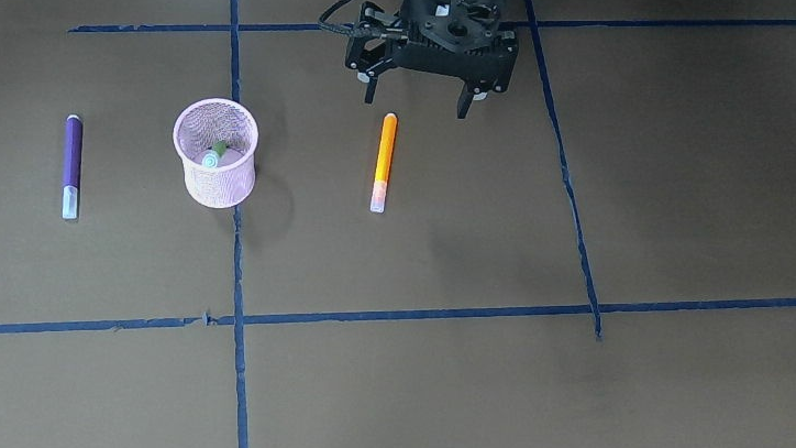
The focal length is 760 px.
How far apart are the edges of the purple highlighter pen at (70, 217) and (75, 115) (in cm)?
13.0
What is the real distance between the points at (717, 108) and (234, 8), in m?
0.641
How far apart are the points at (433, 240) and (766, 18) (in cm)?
60.1
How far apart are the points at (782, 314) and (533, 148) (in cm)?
33.6
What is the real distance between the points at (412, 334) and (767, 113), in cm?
56.4
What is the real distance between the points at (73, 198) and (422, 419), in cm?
46.6
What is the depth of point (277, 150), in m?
0.927
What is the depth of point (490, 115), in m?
0.962
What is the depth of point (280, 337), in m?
0.826
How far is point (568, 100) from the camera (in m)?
0.972
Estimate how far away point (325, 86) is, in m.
0.968
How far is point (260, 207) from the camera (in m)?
0.887
